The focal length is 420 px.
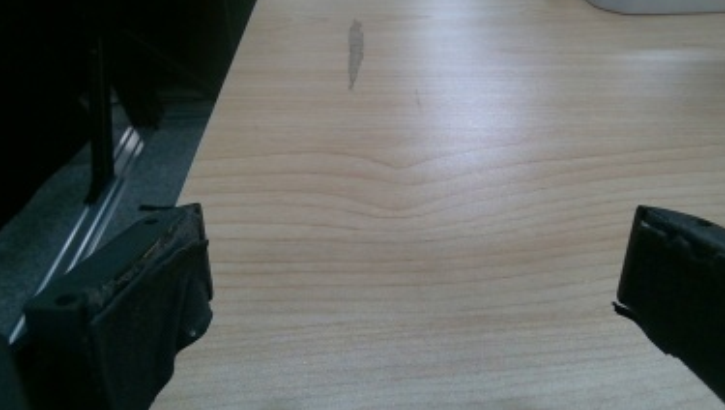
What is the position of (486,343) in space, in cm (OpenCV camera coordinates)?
(3.5, 3.9, 11.7)

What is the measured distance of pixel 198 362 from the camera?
11.3 centimetres

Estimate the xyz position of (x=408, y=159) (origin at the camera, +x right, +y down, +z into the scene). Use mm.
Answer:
(20, -19, 176)

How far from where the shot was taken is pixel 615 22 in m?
0.286

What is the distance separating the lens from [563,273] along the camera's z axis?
0.135 metres

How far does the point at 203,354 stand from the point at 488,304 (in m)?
0.083

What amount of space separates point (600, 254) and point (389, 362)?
0.083m

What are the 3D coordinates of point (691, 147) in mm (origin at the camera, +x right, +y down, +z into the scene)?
(147, -26, 184)

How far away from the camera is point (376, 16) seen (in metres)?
0.287

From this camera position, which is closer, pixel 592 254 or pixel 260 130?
pixel 592 254

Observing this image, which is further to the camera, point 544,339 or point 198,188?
point 198,188

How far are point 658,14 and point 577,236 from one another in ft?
0.826

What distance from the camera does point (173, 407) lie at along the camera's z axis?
0.343 feet

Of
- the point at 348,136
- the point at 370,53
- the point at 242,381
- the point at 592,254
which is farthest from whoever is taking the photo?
the point at 370,53

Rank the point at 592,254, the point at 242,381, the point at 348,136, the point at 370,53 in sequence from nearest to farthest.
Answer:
the point at 242,381 < the point at 592,254 < the point at 348,136 < the point at 370,53

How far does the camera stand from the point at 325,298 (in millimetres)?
128

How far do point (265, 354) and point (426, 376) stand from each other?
0.044 m

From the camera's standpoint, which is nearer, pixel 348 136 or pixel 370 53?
pixel 348 136

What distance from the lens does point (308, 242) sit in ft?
0.471

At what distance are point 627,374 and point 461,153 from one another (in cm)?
10.1

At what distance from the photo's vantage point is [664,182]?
16.7cm

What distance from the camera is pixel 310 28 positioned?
0.271m

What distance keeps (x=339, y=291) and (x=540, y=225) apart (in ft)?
0.251
